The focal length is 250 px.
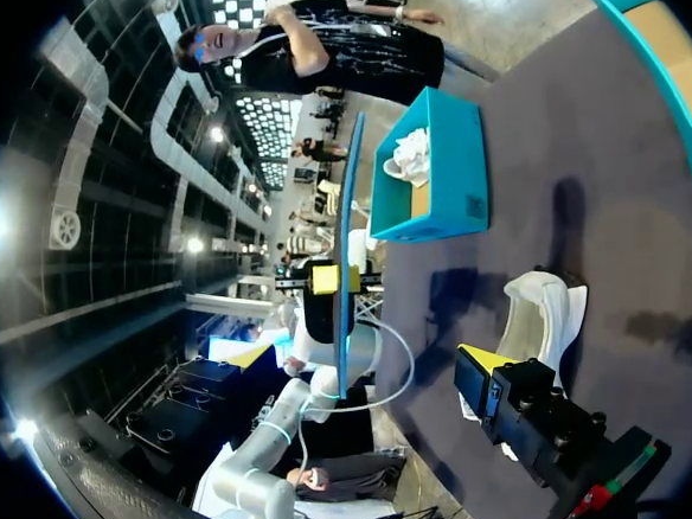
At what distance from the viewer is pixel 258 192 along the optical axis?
7321 mm

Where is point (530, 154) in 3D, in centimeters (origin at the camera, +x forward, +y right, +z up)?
(31.5, 31.3, 18.3)

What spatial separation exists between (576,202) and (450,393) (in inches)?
18.87

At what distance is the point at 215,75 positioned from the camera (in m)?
4.688

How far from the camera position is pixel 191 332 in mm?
5781

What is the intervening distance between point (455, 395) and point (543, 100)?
631 millimetres

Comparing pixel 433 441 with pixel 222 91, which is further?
pixel 222 91

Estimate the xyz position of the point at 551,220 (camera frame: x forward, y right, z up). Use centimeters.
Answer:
(28.1, 31.0, 5.9)

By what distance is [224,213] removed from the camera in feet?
23.386

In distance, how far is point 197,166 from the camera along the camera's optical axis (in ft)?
17.742

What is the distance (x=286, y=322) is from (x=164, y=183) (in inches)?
174.95

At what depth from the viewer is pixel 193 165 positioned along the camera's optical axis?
5.241 meters

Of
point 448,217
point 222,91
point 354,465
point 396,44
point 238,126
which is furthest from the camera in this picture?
point 238,126

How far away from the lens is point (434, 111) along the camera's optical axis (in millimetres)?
412

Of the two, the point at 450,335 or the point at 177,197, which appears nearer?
the point at 450,335

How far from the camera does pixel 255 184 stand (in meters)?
7.279

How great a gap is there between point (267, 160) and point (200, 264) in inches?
147.80

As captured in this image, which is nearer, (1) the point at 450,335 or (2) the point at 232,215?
(1) the point at 450,335

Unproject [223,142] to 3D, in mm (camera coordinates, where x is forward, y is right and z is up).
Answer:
(6345, -3803, 3504)

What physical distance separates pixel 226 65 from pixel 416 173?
7.273m

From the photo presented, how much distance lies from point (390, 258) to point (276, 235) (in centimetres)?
658.1

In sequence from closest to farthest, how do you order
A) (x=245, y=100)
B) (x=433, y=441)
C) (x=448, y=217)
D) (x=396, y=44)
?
(x=448, y=217)
(x=433, y=441)
(x=396, y=44)
(x=245, y=100)

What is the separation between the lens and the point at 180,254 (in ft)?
17.963
